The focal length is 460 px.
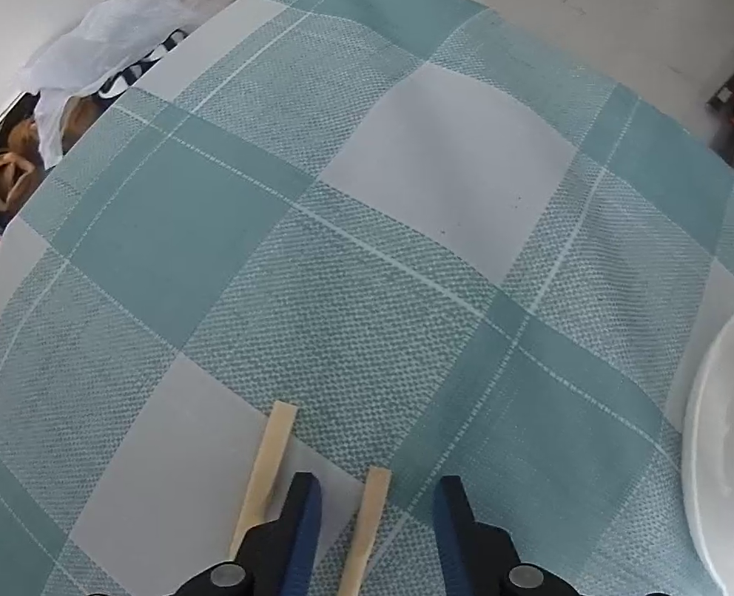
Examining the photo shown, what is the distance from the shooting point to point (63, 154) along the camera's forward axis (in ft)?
1.986

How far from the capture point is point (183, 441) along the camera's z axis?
0.123 metres

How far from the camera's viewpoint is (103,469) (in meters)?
0.119

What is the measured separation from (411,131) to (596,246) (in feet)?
0.249

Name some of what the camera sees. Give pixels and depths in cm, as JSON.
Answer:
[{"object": "teal checked tablecloth", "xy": [368, 227], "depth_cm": 14.4}]

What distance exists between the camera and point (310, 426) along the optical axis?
0.125 meters

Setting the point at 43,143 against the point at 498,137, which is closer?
the point at 498,137

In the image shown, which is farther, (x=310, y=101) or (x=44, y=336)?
(x=310, y=101)

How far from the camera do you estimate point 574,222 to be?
146mm

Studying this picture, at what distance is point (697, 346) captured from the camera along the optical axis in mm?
132

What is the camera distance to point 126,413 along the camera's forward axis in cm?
12.5

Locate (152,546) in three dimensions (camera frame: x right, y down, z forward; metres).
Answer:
(-0.067, 0.073, 0.112)

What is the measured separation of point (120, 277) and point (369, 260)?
84mm

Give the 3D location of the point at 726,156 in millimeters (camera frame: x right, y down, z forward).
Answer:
(677, -308, 647)

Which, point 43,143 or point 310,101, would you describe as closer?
point 310,101

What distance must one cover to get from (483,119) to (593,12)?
0.994m

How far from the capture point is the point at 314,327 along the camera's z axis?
0.134m

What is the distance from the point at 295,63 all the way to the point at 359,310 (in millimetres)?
109
